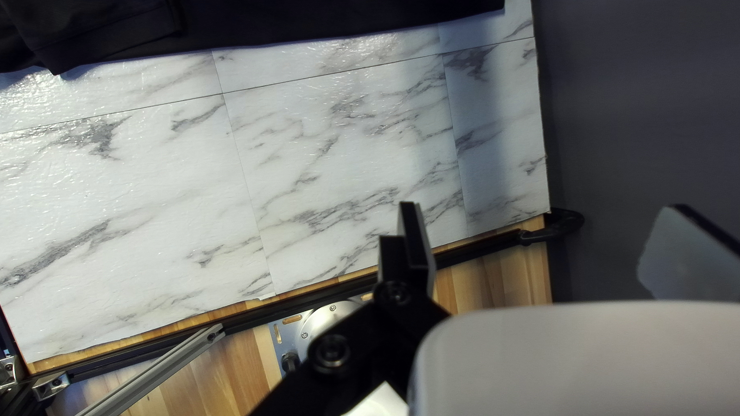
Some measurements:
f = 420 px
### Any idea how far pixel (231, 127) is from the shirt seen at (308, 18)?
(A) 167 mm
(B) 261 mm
A

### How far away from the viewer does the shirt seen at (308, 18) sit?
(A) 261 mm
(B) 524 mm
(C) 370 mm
B

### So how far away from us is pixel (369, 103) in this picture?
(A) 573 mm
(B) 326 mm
A

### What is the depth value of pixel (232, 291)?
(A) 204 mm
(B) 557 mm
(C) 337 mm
B

